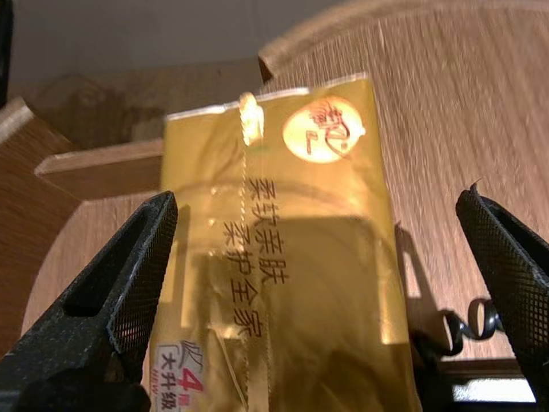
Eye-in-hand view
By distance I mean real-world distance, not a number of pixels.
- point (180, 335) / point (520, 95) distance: 0.235 meters.
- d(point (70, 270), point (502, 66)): 0.366 meters.
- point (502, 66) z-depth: 0.228 meters.
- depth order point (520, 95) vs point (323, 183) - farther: Point (520, 95).
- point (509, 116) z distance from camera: 0.218 meters.
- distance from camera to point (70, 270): 0.322 meters.
